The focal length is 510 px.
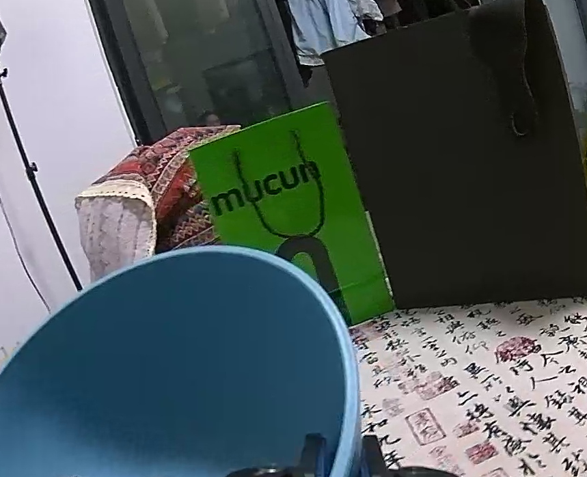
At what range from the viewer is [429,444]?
15.19 inches

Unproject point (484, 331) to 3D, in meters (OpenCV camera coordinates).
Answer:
(0.209, 0.098, 0.522)

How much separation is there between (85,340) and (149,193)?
98.4 cm

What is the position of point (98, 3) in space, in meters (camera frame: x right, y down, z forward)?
(-0.830, -1.018, 1.882)

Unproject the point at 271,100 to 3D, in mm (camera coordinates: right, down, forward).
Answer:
(-99, -595, 2126)

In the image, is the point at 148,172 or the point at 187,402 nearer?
the point at 187,402

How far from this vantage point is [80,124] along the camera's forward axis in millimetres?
1866

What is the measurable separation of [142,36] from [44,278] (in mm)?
1075

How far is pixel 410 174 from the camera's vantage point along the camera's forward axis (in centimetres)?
57.5

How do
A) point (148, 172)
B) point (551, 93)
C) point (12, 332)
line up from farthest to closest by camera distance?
point (12, 332) > point (148, 172) > point (551, 93)

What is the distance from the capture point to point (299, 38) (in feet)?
8.69

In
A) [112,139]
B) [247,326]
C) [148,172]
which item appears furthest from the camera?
[112,139]

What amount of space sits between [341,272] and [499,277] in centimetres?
19.5

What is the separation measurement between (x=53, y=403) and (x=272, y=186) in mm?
448

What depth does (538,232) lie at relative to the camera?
517mm

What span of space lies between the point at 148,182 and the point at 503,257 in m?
0.83

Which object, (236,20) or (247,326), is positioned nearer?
(247,326)

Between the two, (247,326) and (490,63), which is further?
(490,63)

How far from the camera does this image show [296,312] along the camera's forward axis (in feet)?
0.52

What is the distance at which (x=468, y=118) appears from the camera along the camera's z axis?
0.52m

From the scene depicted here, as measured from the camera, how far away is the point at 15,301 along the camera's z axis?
174.6 cm

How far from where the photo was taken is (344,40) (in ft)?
8.39

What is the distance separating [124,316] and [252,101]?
2035mm
